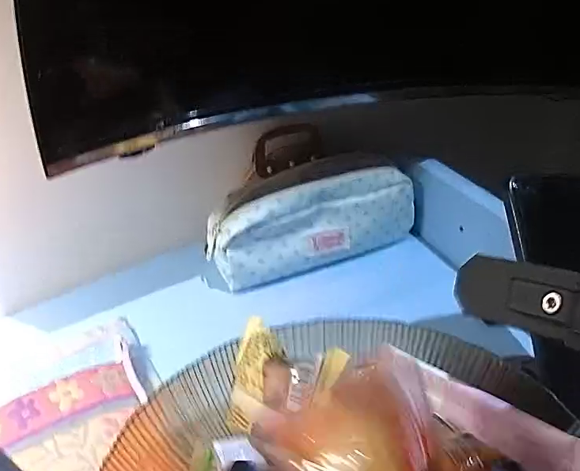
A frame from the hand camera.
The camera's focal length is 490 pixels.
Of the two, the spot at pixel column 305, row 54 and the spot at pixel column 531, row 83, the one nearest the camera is the spot at pixel column 305, row 54.
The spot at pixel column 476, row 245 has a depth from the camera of 415 mm.
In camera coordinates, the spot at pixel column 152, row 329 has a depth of 401 mm.
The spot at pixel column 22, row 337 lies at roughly 404 mm from the camera.
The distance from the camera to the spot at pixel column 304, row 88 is 355 mm.
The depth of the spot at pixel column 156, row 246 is 474 mm.
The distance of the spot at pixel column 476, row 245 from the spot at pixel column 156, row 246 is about 305 mm.
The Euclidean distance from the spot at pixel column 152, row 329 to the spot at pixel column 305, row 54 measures 251 mm.
